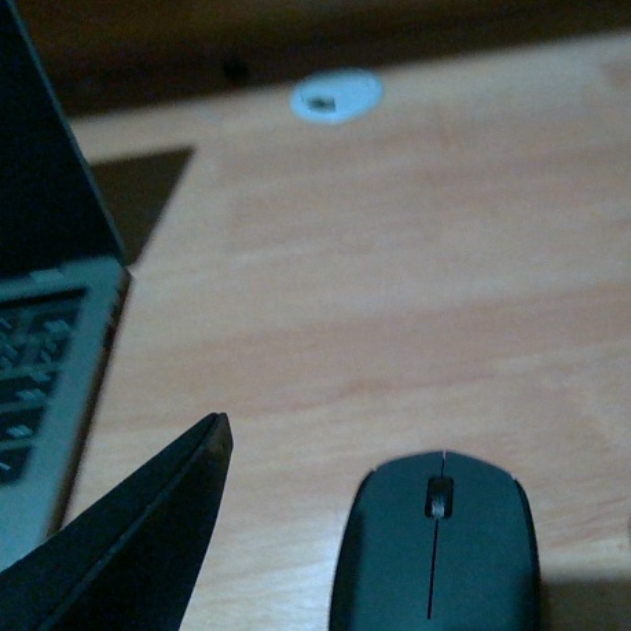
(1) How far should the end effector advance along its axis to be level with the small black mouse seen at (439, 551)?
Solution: 2.4 cm
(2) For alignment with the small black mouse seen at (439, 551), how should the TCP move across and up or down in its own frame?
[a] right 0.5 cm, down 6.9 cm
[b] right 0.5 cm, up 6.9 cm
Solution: [a]
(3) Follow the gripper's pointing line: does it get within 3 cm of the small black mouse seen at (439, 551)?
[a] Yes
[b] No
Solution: [b]
